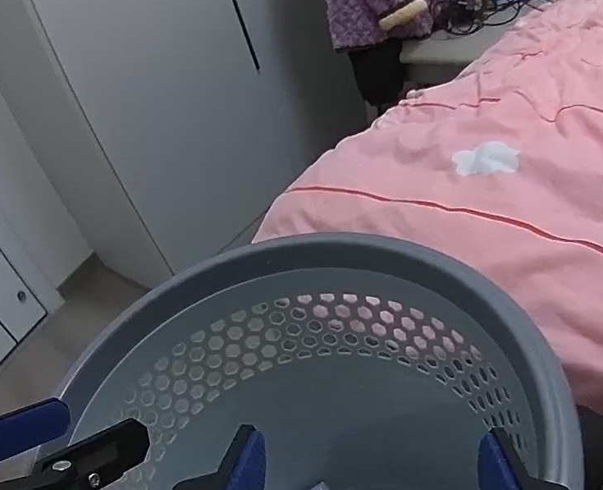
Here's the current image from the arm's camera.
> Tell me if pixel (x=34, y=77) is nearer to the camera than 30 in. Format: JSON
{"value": false}
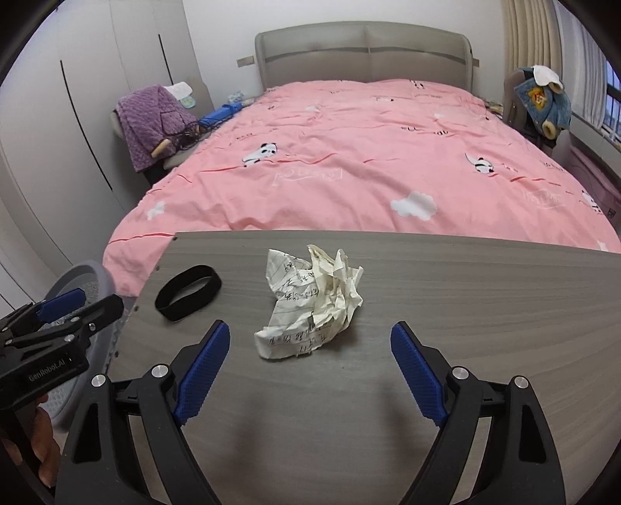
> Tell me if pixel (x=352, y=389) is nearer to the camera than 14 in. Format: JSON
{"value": true}
